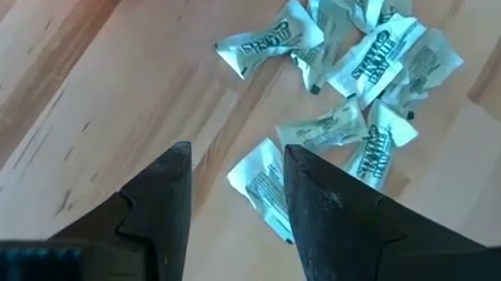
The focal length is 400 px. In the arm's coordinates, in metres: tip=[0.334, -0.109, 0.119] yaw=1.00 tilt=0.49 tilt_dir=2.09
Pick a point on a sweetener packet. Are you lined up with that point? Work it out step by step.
Sweetener packet: at (368, 67)
Going straight down, the gripper lands at: (176, 146)
Gap right in the image ≈ 0.117 m
Gap up in the image ≈ 0.048 m
Image right, in the arm's axes = (cos(yaw), sin(yaw)) = (cos(1.00), sin(1.00)) = (0.540, 0.841)
Image up, in the arm's axes = (-sin(yaw), cos(yaw)) = (-0.841, 0.540)
Move = gap right * image right + gap up * image up = 0.117 * (0.540, 0.841) + 0.048 * (-0.841, 0.540) = (0.023, 0.124) m
New position = tip + move = (0.334, -0.109) + (0.023, 0.124) = (0.357, 0.015) m
Length of the move = sqrt(0.023^2 + 0.124^2) = 0.126 m
Lined up (within 0.02 m)? 0.126 >= 0.02, so no
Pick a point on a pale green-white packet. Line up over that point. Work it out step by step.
Pale green-white packet: at (392, 133)
Going straight down, the gripper lands at: (176, 146)
Gap right in the image ≈ 0.133 m
Gap up in the image ≈ 0.007 m
Image right, in the arm's axes = (cos(yaw), sin(yaw)) = (cos(1.00), sin(1.00)) = (0.540, 0.841)
Image up, in the arm's axes = (-sin(yaw), cos(yaw)) = (-0.841, 0.540)
Move = gap right * image right + gap up * image up = 0.133 * (0.540, 0.841) + 0.007 * (-0.841, 0.540) = (0.066, 0.116) m
New position = tip + move = (0.334, -0.109) + (0.066, 0.116) = (0.400, 0.007) m
Length of the move = sqrt(0.066^2 + 0.116^2) = 0.133 m
Already lined up (within 0.02 m)? 0.133 >= 0.02, so no
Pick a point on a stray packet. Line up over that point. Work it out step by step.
Stray packet: at (246, 49)
Going straight down, the gripper lands at: (176, 146)
Gap right in the image ≈ 0.039 m
Gap up in the image ≈ 0.056 m
Image right, in the arm's axes = (cos(yaw), sin(yaw)) = (cos(1.00), sin(1.00)) = (0.540, 0.841)
Image up, in the arm's axes = (-sin(yaw), cos(yaw)) = (-0.841, 0.540)
Move = gap right * image right + gap up * image up = 0.039 * (0.540, 0.841) + 0.056 * (-0.841, 0.540) = (-0.026, 0.063) m
New position = tip + move = (0.334, -0.109) + (-0.026, 0.063) = (0.308, -0.046) m
Length of the move = sqrt((-0.026)^2 + 0.063^2) = 0.068 m
Already lined up (within 0.02 m)? 0.068 >= 0.02, so no
